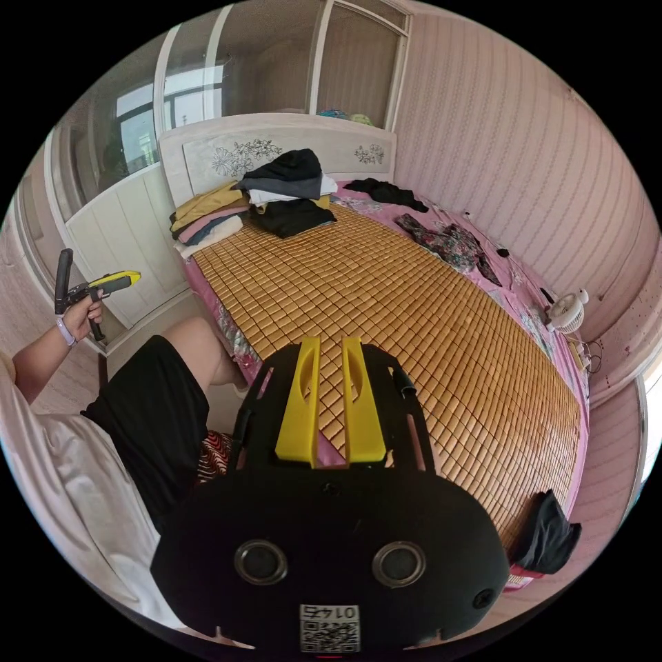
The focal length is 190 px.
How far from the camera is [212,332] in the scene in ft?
1.423

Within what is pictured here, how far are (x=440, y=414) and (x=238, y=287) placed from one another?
24.19 inches

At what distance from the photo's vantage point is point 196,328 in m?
0.386

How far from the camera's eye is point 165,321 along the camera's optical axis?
3.452ft

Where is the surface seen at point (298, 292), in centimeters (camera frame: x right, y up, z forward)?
(-8.7, 12.5, 51.5)

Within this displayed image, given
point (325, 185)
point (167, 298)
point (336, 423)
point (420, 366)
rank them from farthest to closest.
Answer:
point (167, 298) → point (325, 185) → point (420, 366) → point (336, 423)

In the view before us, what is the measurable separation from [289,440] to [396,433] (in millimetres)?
39

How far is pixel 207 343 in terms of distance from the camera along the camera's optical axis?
401 mm

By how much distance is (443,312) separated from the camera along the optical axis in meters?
0.546

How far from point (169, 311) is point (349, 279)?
4.319 ft

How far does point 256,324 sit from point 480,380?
60.1 centimetres

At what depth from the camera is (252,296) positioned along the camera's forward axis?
49.6 centimetres

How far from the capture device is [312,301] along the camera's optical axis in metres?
0.505

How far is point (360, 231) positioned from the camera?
77.1 cm

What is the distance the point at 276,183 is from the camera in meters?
0.561

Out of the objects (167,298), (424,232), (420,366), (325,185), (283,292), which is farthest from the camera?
(167,298)

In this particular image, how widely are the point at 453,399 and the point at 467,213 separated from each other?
1.755 metres

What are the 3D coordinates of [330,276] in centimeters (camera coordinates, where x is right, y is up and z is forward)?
(0.2, 18.5, 56.5)

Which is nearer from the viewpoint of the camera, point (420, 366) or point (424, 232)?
point (420, 366)

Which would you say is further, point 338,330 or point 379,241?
point 379,241

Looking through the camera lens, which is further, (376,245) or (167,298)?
(167,298)

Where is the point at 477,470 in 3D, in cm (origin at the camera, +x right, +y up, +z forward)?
(32.7, -29.3, 29.1)

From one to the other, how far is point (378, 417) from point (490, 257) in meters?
1.362
